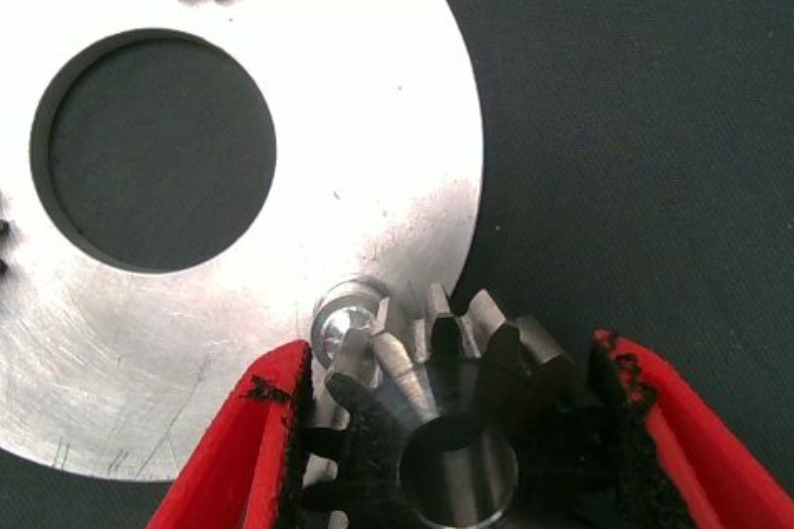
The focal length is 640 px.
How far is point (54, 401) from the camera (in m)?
0.132
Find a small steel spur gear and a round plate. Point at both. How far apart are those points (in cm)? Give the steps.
Small steel spur gear: at (468, 453), depth ≈ 8.5 cm
Round plate: at (95, 370), depth ≈ 13.2 cm
Gap in the image plane ≈ 7.3 cm
Depth gap = 13.2 - 8.5 = 4.7 cm
Total distance = √(gap in the image plane² + depth gap²) = √(7.3² + 4.7²) = 8.7 cm
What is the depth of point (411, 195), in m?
0.135
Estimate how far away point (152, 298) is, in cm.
13.3
